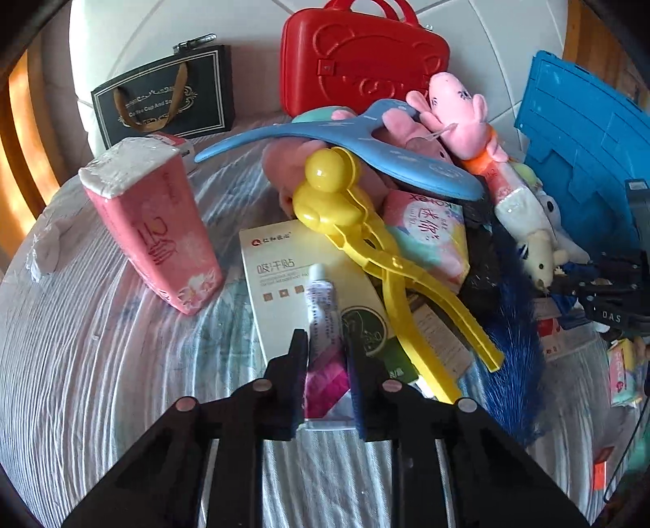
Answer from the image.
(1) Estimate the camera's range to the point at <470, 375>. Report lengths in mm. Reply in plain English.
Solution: About 150 millimeters from the camera.
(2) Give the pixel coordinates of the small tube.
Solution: <323, 321>
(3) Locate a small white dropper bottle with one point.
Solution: I don't see a small white dropper bottle.
